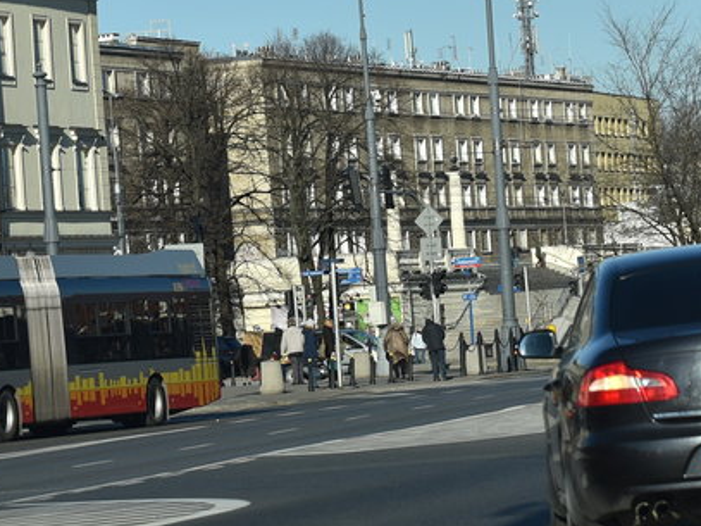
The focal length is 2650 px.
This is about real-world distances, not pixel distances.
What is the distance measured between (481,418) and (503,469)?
1253 cm

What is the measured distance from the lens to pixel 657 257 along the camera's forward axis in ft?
45.6

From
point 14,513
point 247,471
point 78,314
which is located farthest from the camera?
point 78,314

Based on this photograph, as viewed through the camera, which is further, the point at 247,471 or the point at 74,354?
the point at 74,354

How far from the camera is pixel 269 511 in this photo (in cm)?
2013

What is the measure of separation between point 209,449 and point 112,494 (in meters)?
10.3

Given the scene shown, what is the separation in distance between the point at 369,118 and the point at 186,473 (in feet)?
153

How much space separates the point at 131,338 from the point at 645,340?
36549mm

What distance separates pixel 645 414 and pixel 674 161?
56.6 meters

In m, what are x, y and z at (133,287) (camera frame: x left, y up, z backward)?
(4.02, -0.45, -49.32)

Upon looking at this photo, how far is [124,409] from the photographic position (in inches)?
1938

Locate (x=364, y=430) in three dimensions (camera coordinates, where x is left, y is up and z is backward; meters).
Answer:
(-0.19, -2.29, -36.54)

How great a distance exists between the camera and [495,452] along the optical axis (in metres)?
26.7

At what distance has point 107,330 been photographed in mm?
48311

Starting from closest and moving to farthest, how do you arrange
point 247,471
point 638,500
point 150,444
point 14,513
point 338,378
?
1. point 638,500
2. point 14,513
3. point 247,471
4. point 150,444
5. point 338,378

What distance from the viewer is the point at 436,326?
7153cm

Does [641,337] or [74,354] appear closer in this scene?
[641,337]

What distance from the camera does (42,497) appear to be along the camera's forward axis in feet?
80.8

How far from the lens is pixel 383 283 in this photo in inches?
2809

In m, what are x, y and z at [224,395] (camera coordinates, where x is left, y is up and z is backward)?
(3.46, -3.65, -73.24)

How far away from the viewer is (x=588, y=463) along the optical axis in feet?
42.3

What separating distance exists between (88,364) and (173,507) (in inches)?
1059

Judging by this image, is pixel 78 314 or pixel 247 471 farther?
pixel 78 314
